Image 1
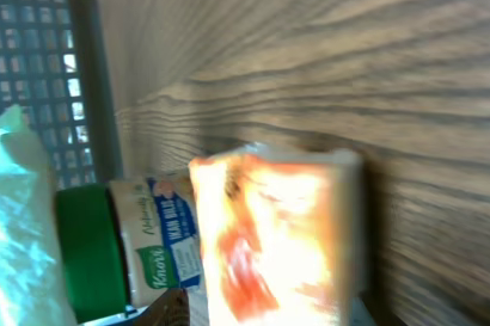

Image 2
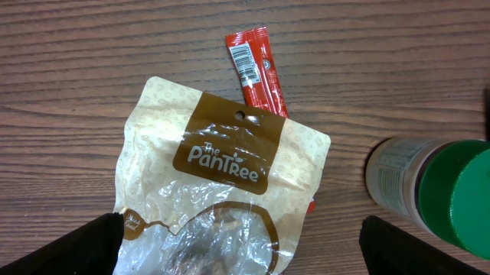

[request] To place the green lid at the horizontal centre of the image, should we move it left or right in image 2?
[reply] Left.
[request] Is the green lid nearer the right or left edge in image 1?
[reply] Left.
